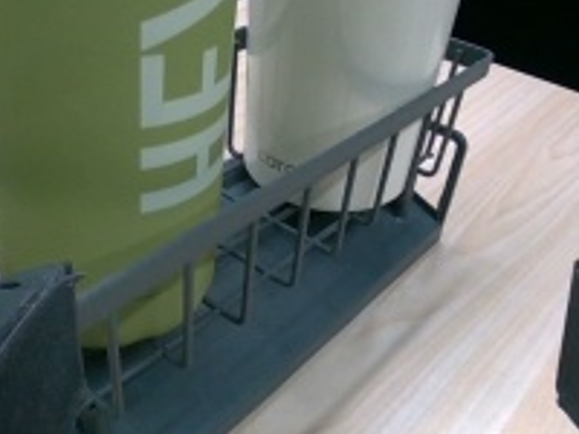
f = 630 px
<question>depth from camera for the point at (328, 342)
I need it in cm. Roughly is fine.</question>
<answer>27 cm</answer>
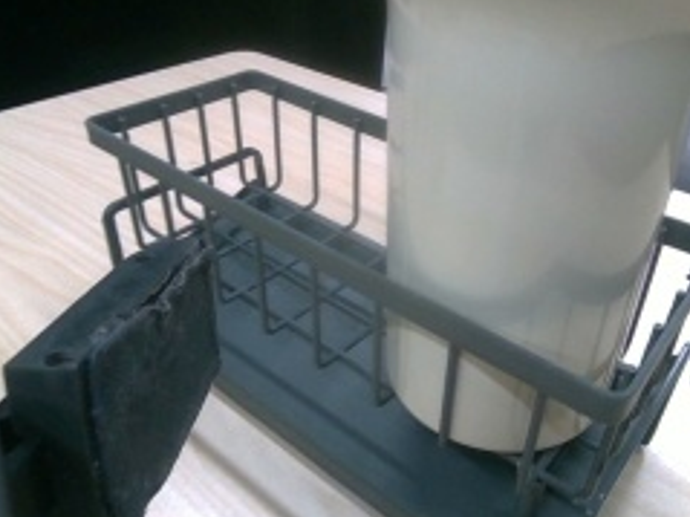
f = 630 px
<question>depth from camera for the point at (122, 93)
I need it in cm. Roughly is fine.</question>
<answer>56 cm</answer>
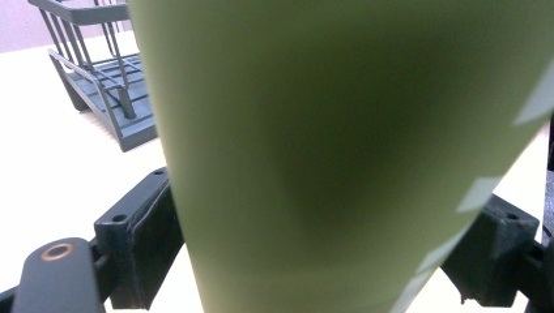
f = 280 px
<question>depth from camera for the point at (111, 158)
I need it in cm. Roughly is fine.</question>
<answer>22 cm</answer>
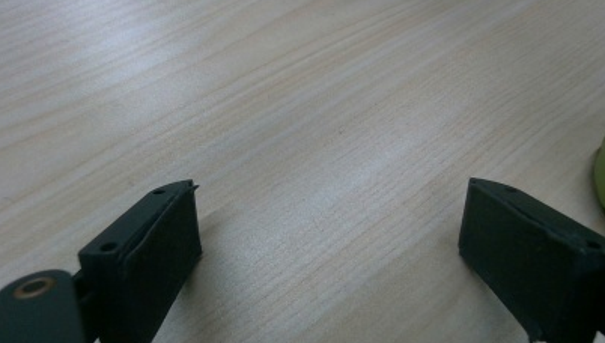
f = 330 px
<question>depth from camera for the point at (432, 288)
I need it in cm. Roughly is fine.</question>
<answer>10 cm</answer>
